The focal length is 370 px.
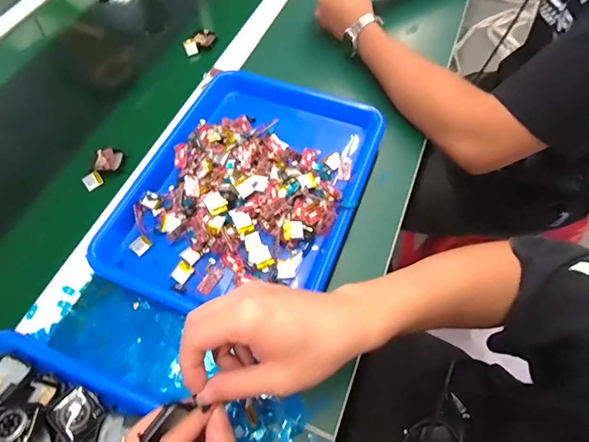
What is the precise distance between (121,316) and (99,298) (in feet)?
0.12

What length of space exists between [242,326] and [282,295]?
3.5cm

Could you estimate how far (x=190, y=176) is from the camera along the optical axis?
0.41 meters

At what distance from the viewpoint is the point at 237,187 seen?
0.42 metres

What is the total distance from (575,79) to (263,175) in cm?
34.7

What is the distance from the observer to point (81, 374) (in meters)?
0.34

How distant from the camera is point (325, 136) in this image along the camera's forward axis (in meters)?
0.52

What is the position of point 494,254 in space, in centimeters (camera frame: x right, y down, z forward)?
(17.7, 2.9, 33.7)

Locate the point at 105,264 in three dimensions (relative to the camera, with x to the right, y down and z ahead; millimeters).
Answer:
(-203, 46, 384)

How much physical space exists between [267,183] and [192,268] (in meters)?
0.13

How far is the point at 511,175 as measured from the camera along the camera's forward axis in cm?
61.4

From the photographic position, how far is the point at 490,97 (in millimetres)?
421

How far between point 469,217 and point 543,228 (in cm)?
11.6

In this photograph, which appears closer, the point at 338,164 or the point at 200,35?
the point at 338,164

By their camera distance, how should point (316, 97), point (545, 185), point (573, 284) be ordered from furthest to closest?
point (545, 185) > point (316, 97) > point (573, 284)

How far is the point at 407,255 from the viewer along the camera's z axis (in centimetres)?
104.7

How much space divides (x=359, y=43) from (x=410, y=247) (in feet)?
2.14

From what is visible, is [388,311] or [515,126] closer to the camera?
[388,311]

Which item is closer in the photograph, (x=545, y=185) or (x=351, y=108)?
(x=351, y=108)

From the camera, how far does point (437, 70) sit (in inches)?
18.55

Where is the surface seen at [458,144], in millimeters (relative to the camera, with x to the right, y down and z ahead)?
(197, -92, 456)

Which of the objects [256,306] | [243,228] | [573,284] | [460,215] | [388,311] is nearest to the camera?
[256,306]

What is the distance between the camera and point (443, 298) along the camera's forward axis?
0.30 meters
